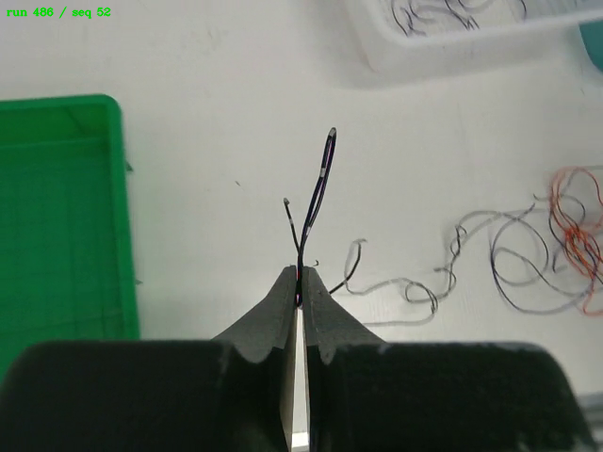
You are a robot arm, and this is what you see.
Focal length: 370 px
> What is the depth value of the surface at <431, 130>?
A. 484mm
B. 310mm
A
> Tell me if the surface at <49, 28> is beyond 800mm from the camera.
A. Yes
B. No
B
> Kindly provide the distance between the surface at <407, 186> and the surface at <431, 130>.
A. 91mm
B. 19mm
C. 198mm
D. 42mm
A
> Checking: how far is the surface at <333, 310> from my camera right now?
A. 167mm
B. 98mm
B
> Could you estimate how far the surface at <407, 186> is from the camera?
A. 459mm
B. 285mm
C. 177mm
A
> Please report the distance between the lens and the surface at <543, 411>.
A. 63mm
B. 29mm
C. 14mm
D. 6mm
B
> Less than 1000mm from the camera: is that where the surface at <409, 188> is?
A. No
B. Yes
B
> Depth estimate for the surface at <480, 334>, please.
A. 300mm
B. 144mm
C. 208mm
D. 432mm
D
